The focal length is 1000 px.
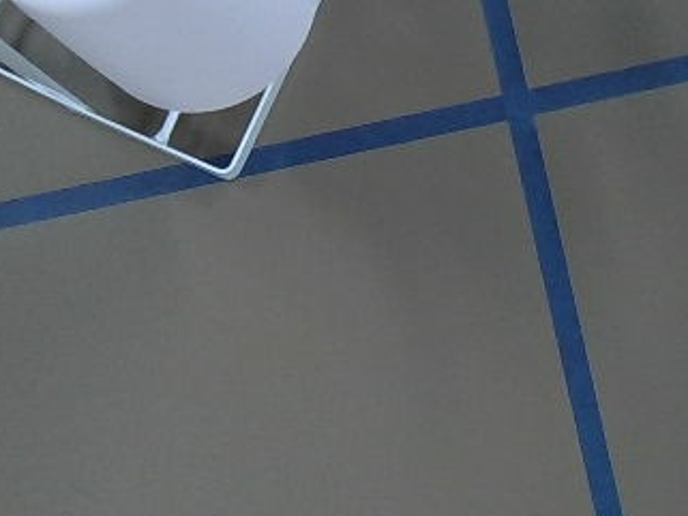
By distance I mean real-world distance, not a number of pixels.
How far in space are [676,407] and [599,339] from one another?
0.127 feet

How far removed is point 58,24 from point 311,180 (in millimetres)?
155

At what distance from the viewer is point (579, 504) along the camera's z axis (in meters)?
0.363

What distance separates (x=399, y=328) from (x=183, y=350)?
0.081 metres

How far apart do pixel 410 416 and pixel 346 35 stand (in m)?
0.145

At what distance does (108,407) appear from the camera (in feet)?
1.227

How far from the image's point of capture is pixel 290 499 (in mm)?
368

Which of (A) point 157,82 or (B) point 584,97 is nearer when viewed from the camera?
(A) point 157,82

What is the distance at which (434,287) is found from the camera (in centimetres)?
37.2

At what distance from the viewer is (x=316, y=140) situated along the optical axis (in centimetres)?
37.9

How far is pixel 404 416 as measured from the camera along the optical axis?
0.369 m

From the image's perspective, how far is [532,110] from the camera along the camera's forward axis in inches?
14.80

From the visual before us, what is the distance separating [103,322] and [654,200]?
21.1 cm

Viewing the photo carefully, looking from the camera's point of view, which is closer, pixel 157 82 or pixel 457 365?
pixel 157 82

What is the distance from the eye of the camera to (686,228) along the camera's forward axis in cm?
36.9

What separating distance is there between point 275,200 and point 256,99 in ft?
0.126

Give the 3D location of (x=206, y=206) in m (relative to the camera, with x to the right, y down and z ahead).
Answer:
(-0.051, -0.019, 0.378)

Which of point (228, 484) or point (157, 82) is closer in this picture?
point (157, 82)

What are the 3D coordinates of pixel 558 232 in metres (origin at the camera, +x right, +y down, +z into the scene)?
(0.081, -0.010, 0.372)

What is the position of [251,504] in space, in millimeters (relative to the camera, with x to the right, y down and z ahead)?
(-34, 92, 368)

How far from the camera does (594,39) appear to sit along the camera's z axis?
0.377 metres
